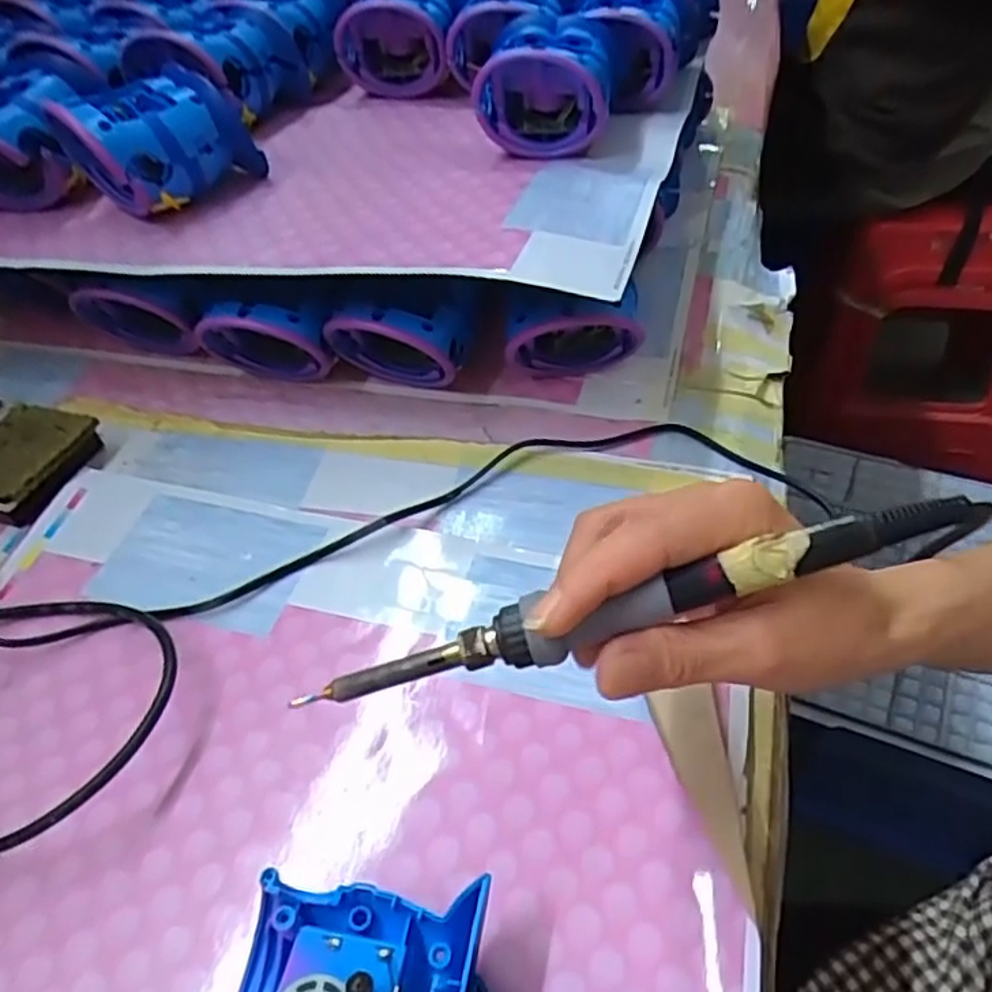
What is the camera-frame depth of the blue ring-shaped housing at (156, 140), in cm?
46.9
